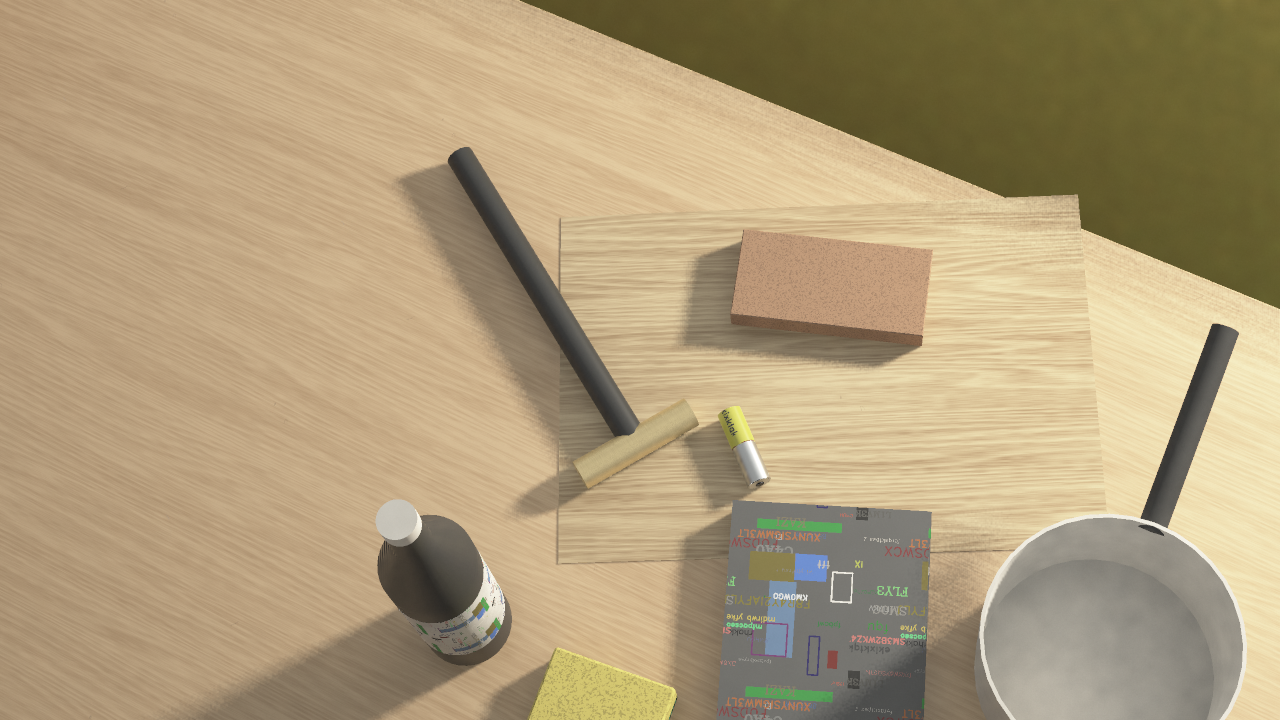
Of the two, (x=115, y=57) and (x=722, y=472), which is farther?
(x=115, y=57)

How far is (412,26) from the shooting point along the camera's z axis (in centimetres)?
194.9

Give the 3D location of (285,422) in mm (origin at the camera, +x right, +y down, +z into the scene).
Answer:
(-312, 55, 1816)

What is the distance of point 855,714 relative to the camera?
1.656 m

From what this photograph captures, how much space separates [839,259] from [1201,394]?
344 millimetres

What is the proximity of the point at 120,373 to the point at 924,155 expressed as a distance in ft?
3.305

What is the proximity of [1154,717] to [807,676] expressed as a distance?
0.279 m

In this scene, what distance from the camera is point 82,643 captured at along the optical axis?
5.775 ft

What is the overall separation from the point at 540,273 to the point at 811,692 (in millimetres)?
440

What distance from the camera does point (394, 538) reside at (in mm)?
1452

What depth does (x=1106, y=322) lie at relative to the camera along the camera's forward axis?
1.782 meters

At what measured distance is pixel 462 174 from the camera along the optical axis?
73.29 inches

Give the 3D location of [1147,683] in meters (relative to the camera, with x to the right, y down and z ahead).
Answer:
(0.410, 0.261, 1.664)

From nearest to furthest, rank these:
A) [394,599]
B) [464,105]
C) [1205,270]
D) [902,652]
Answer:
[394,599], [902,652], [464,105], [1205,270]

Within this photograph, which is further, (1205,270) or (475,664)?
(1205,270)

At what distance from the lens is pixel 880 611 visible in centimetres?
168.4

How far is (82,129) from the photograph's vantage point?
6.369 feet

